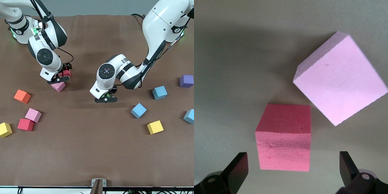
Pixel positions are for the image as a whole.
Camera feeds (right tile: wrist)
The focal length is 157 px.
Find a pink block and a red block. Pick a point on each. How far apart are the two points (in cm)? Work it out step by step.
Pink block: pixel (341, 83), depth ≈ 13.5 cm
Red block: pixel (283, 137), depth ≈ 16.4 cm
Difference across the image ≈ 7.6 cm
Depth difference = 16.4 − 13.5 = 2.9 cm
Distance = √(difference across the image² + depth difference²) = √(7.6² + 2.9²) = 8.1 cm
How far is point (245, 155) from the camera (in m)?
0.14
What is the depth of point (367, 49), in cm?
17.7
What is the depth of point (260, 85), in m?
0.20
